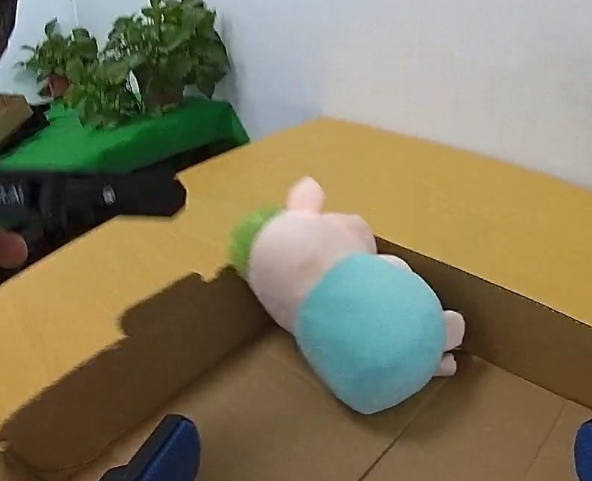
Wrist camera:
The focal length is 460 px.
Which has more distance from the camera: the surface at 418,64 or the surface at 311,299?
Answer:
Of the pair the surface at 311,299 and the surface at 418,64, the one farther out is the surface at 418,64.
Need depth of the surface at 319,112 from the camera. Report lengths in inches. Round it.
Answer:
From the viewpoint of this photo, the surface at 319,112 is 38 inches away.
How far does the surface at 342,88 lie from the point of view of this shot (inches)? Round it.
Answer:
The surface at 342,88 appears at a camera distance of 35 inches.
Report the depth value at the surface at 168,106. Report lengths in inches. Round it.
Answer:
Measured from the camera, the surface at 168,106 is 46 inches away.
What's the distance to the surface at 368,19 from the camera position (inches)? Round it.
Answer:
The distance from the camera to the surface at 368,19 is 30 inches.
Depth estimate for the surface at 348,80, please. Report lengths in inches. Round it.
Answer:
From the lens, the surface at 348,80 is about 34 inches away.
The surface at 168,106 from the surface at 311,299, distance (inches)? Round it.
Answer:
Between the surface at 168,106 and the surface at 311,299, the distance is 40 inches.
